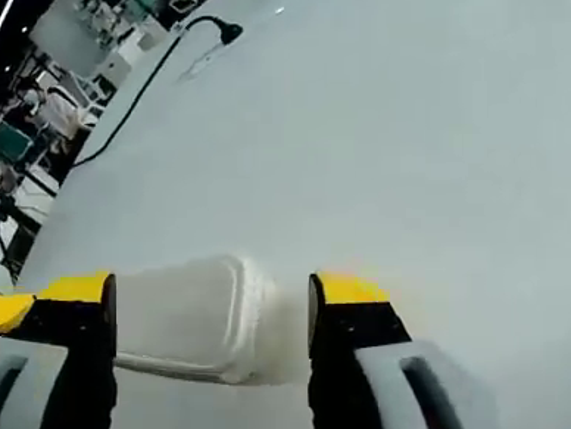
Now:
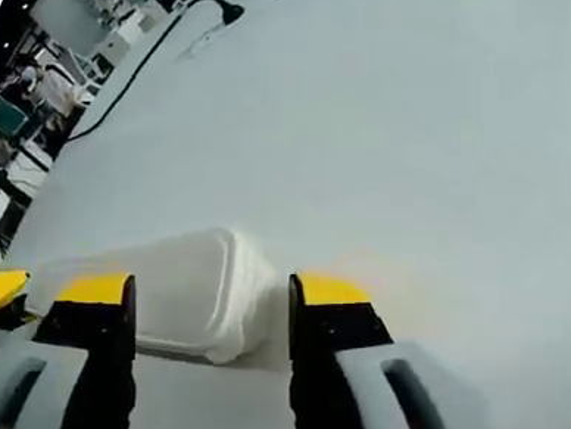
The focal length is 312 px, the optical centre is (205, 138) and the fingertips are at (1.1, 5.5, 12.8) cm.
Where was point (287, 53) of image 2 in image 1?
[288, 70]
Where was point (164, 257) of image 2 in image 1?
[177, 280]
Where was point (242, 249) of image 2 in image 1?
[251, 276]
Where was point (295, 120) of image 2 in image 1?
[298, 136]
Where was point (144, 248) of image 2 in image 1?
[154, 272]
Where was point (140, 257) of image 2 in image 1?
[155, 281]
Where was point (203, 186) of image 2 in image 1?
[211, 208]
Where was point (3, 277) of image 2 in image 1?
[11, 300]
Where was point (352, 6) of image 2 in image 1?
[350, 19]
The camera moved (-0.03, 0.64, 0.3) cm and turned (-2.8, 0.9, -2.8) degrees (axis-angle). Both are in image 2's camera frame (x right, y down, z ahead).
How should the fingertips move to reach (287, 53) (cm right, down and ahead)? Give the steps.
Match in image 1: (288, 70)
Lens distortion: small
With the camera's turn undone = (288, 70) rotated by (2.8, -0.9, 2.8) degrees = (287, 58)
Parallax in y = 58 - 53 = 5 px, too small to triangulate
Depth ≈ 26.8 cm
Right of the camera ≈ 7.4 cm
Down from the camera ≈ -7.6 cm
Offset = (right, down, depth) - fingertips = (7.4, -7.6, 26.8) - (1.1, 5.5, 12.8) = (6.3, -13.1, 14.0) cm
Between the fingers? no
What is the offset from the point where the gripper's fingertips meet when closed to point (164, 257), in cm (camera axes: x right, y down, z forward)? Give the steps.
Match in image 1: (177, 280)
Lens distortion: small
With the camera's turn undone = (177, 280) rotated by (2.8, -0.9, 2.8) degrees = (166, 261)
Parallax in y = 261 - 257 = 4 px, too small to triangulate
Depth ≈ 13.5 cm
Right of the camera ≈ -1.9 cm
Down from the camera ≈ 5.5 cm
Offset = (right, down, depth) - fingertips = (-1.9, 5.5, 13.5) - (1.1, 5.5, 12.8) = (-3.0, 0.0, 0.7) cm
Between the fingers? maybe
